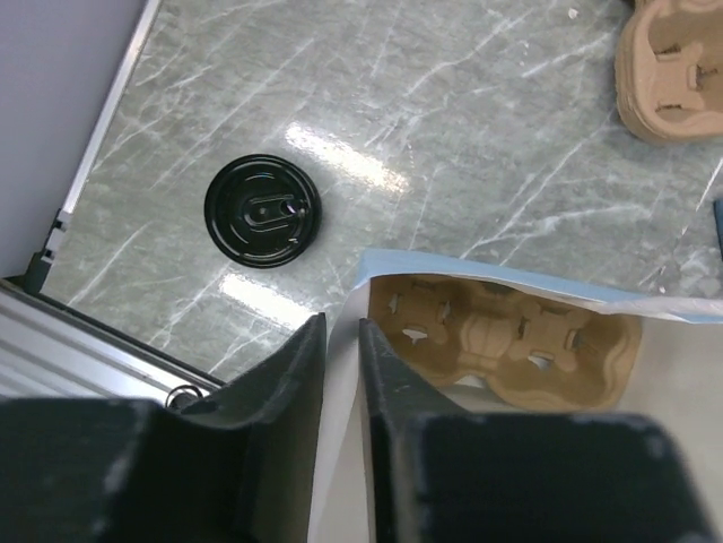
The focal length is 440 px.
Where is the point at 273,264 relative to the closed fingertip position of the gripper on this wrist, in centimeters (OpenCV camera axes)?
(-6.4, -2.6, 21.1)

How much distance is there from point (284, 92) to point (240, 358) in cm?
24.2

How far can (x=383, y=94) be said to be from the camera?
38.6cm

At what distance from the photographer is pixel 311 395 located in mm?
107

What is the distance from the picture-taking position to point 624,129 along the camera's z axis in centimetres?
38.7

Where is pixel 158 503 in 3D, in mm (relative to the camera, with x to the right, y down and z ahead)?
(-17, 19, 37)

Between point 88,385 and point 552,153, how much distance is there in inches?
18.72

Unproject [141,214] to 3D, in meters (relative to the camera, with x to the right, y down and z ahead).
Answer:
(-0.198, -0.054, 0.399)

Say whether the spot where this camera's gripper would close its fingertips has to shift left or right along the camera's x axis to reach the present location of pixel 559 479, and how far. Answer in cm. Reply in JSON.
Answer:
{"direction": "right", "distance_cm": 2.0}

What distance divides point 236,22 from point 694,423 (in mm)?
448

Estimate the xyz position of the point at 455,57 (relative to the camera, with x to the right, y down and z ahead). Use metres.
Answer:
(0.084, -0.189, 0.383)

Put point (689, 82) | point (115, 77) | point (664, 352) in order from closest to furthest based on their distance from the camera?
point (664, 352) < point (689, 82) < point (115, 77)

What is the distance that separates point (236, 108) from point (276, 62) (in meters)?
0.052

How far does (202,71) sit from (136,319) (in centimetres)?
23.2

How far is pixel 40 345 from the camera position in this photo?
408mm

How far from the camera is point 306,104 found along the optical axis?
0.388 meters

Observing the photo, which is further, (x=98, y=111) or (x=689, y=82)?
(x=98, y=111)

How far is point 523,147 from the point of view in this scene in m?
0.389

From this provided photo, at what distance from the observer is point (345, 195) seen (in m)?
0.394

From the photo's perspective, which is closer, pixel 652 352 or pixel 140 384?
pixel 652 352

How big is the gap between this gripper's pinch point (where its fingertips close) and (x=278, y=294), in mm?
263

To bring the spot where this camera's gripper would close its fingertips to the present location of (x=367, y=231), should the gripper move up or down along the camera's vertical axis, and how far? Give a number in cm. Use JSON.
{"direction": "up", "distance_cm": 5.6}

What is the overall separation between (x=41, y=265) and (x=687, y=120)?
56.0cm

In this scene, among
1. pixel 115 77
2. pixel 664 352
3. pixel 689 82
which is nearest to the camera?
pixel 664 352

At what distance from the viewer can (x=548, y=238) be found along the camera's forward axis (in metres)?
0.395

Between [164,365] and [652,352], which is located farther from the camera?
[164,365]

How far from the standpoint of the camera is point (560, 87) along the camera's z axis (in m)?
0.384
